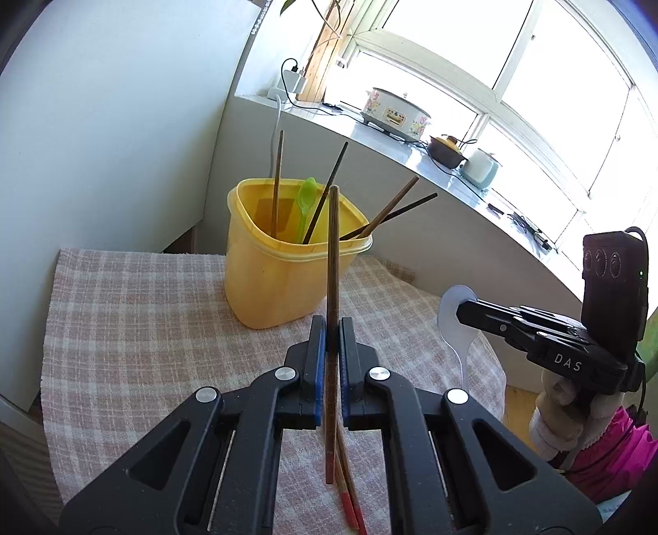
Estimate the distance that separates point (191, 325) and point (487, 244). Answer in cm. ~51.5 cm
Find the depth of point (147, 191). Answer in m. ~0.321 m
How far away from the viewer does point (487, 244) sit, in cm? ~43.6 cm
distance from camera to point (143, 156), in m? ~0.272 m
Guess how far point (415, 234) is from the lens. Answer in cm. ~47.2 cm
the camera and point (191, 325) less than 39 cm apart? Yes
